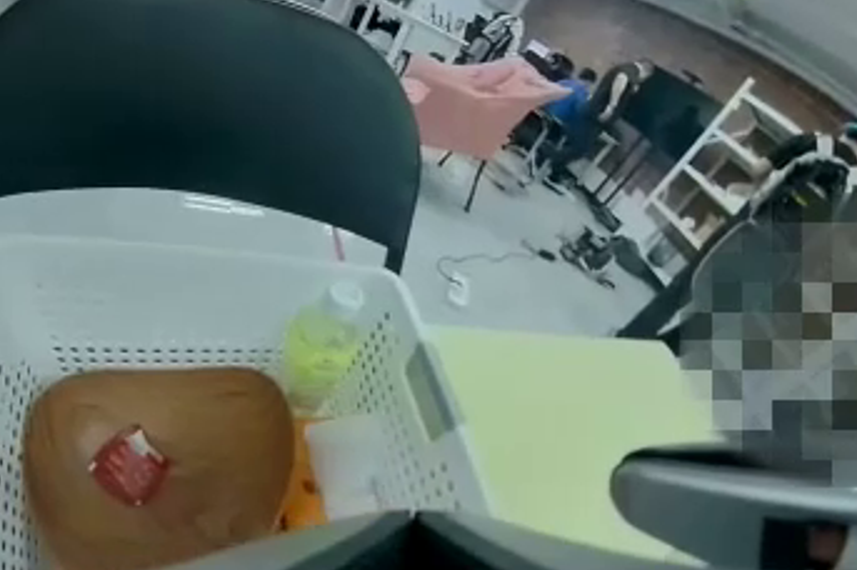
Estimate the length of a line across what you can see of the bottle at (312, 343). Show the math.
Real size: about 6.1 cm
Edges: (284, 334), (353, 357)
Size in the image = sqrt((353 - 284)^2 + (357 - 334)^2) = 73 px
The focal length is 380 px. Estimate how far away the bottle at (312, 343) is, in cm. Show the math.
Depth = focal length * real size / size in the image = 380 * 6.1 / 73 = 31.8 cm
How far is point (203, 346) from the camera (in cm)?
33.6
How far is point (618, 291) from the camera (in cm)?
252.1
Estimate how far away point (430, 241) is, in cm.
170.3
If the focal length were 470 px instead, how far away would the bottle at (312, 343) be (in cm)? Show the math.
Depth = focal length * real size / size in the image = 470 * 6.1 / 73 = 39.3 cm
